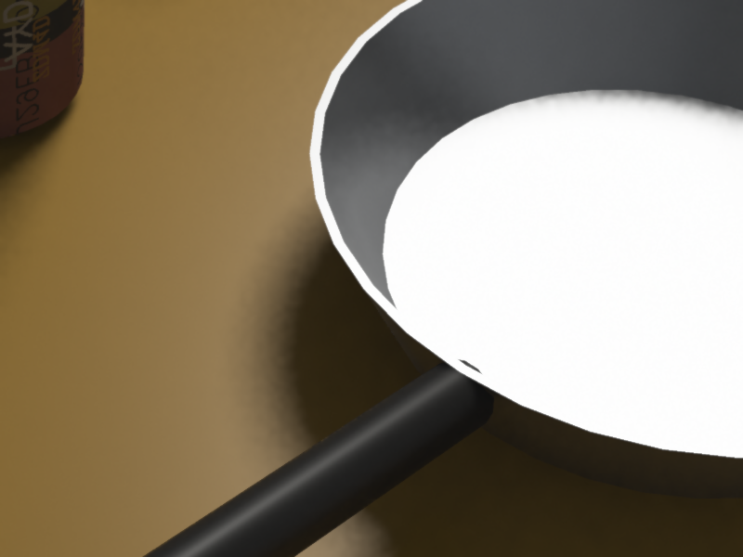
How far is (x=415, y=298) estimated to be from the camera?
2.539ft

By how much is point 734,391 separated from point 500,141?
0.132 meters

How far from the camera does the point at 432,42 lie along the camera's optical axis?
825mm

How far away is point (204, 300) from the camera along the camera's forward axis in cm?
77.0

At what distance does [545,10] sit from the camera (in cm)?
84.8

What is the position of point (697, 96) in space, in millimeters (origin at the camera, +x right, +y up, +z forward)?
(116, 65, 862)

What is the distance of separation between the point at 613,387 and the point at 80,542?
0.174 m

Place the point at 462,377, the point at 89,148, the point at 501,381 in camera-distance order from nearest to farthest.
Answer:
1. the point at 462,377
2. the point at 501,381
3. the point at 89,148

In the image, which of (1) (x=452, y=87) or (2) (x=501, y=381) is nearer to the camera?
(2) (x=501, y=381)

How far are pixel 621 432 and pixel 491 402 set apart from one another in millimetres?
40

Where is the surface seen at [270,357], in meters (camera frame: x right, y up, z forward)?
(-0.031, -0.025, 0.754)

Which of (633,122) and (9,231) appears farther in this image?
(633,122)

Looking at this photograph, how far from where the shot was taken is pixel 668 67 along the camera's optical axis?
86.0 centimetres

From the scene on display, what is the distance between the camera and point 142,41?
0.863 m

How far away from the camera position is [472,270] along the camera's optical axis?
2.578 feet

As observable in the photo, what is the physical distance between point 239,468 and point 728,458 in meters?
0.145

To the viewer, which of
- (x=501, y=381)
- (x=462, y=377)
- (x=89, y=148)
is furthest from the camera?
(x=89, y=148)

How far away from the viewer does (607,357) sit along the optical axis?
2.502ft

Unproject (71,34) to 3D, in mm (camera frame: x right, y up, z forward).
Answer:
(-100, 81, 806)

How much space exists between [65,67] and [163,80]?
0.048 metres

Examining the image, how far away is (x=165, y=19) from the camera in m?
0.873

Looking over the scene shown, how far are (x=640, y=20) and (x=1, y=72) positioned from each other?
22.7cm
